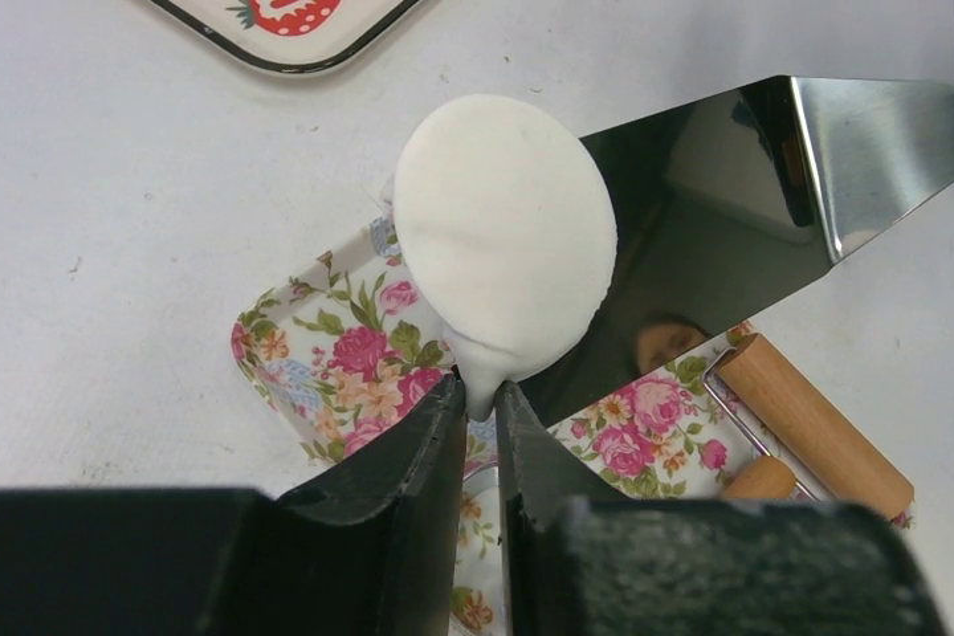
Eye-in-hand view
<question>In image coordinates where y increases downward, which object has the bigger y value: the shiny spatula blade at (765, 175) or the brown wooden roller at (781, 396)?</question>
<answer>the brown wooden roller</answer>
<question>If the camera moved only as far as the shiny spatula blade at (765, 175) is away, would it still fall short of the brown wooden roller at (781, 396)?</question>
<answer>yes</answer>
